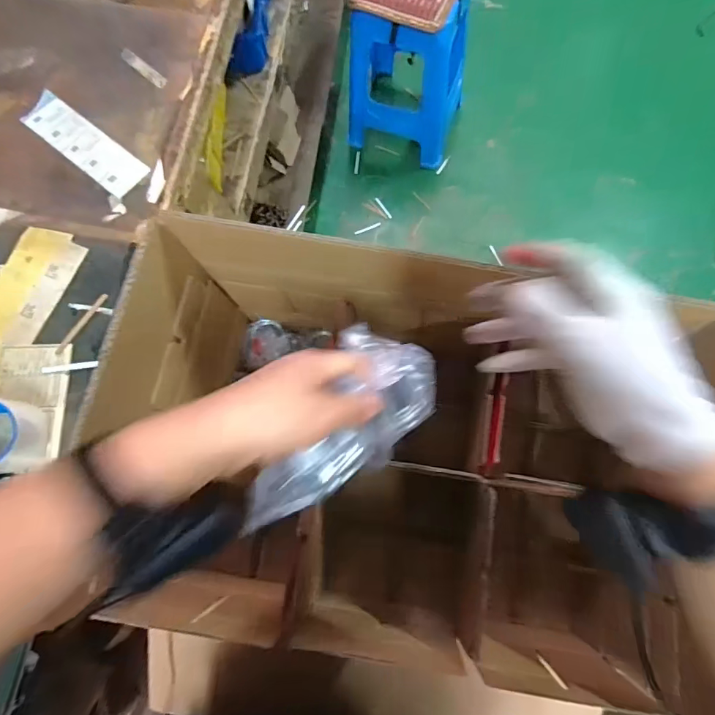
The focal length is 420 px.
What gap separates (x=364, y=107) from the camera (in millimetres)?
1404

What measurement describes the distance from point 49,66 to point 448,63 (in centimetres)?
102.4

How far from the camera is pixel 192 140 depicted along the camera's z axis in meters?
0.67

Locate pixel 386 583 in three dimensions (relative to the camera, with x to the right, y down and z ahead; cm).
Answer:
(4.5, 32.1, 58.0)

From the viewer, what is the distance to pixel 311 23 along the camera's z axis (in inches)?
59.21

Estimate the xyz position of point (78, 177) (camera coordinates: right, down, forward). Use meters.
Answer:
(-0.382, -0.247, 0.639)

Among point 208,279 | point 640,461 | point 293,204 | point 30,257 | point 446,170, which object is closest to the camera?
point 640,461

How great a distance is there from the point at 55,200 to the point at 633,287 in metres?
1.62

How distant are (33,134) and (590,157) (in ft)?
5.37

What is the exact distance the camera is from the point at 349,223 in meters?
1.46

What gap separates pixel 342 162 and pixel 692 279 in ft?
4.12

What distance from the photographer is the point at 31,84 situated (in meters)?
0.70

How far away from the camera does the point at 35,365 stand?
58.5 centimetres

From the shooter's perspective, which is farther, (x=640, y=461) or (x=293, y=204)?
(x=293, y=204)

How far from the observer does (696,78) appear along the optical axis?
122.5 centimetres

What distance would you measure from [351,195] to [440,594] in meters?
1.35

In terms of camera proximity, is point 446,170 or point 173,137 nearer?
point 173,137

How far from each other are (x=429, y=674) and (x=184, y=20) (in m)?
1.01

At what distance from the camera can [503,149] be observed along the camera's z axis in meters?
1.70

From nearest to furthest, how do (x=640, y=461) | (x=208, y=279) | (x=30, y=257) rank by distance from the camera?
(x=640, y=461) < (x=208, y=279) < (x=30, y=257)

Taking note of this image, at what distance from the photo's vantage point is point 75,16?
0.74m

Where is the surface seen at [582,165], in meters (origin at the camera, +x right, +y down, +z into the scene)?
(0.858, -0.717, 1.549)

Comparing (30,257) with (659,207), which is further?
(659,207)
